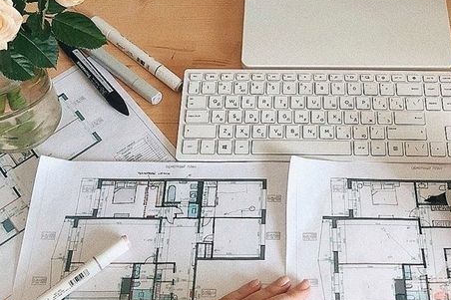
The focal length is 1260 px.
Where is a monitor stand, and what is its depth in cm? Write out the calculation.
Location: (347, 26)
Opposite edges: (245, 24), (449, 28)
Size in pixels = √((449 − 245)² + (28 − 24)²) = 204 px
Real size ≈ 24.0 cm
Depth = focal length × real size ÷ size in pixels = 1260 × 24.0 ÷ 204 = 148.2 cm
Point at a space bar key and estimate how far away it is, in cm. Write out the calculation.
Location: (300, 148)
Opposite edges: (251, 148), (350, 148)
Size in pixels = 350 − 251 = 99 px
Real size ≈ 10.7 cm
Depth = focal length × real size ÷ size in pixels = 1260 × 10.7 ÷ 99 = 136.2 cm
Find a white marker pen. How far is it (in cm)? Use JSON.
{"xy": [55, 295], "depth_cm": 123.3}
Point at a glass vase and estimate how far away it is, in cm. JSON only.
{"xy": [16, 113], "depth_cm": 133.8}
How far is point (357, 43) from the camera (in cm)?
147.0
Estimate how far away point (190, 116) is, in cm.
139.2
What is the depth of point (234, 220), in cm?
130.2
